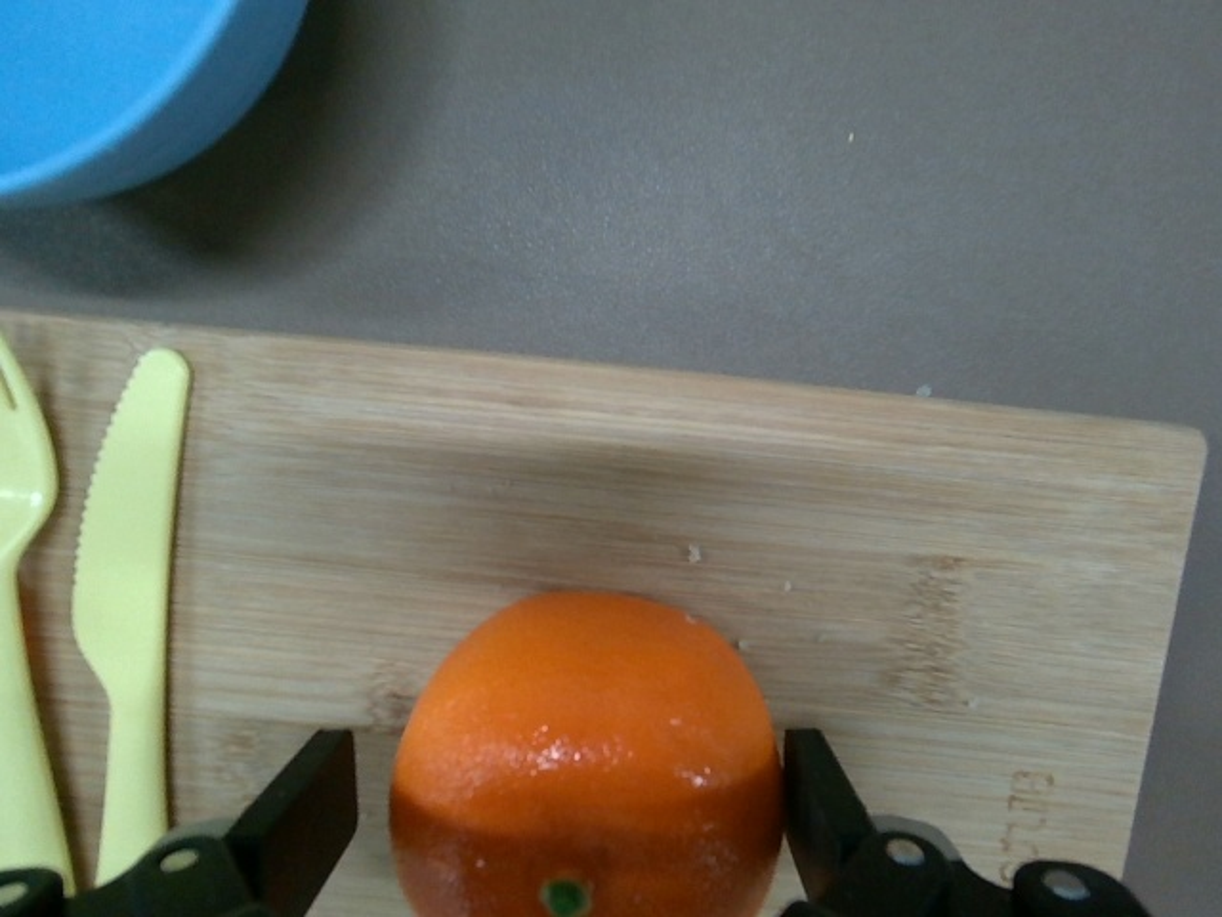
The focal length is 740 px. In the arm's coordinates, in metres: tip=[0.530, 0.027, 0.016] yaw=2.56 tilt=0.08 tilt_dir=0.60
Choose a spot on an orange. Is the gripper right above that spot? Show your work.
Orange: pixel (589, 757)
Spot straight below the gripper: (571, 746)
Offset right in the image ≈ 0.007 m
Offset up in the image ≈ 0.021 m
Image right, in the arm's axes = (cos(yaw), sin(yaw)) = (cos(2.56), sin(2.56)) = (-0.836, 0.549)
Image up, in the arm's axes = (-sin(yaw), cos(yaw)) = (-0.549, -0.836)
Move = offset right × image right + offset up × image up = 0.007 × (-0.836, 0.549) + 0.021 × (-0.549, -0.836) = (-0.017, -0.014) m
Goal = tip + move = (0.530, 0.027) + (-0.017, -0.014) = (0.513, 0.013) m
Distance to move = √((-0.017)² + (-0.014)²) = 0.022 m
Lined up (within 0.02 m)? 0.022 ≥ 0.02, so no
